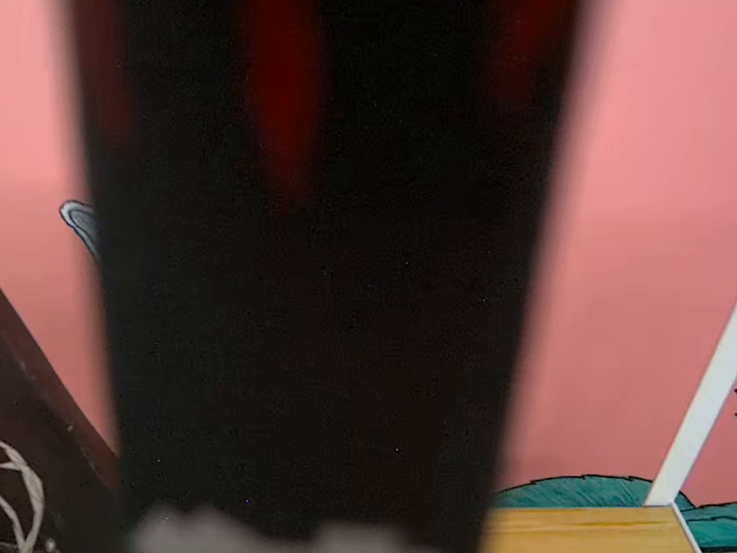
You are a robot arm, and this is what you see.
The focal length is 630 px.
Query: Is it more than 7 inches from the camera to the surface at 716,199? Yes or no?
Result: Yes.
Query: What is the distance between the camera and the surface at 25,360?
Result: 6.8 inches.
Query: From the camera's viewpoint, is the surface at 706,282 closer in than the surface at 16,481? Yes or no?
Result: No.
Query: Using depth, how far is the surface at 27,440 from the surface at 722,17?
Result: 14.5 inches.
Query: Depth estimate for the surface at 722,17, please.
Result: 14.4 inches.
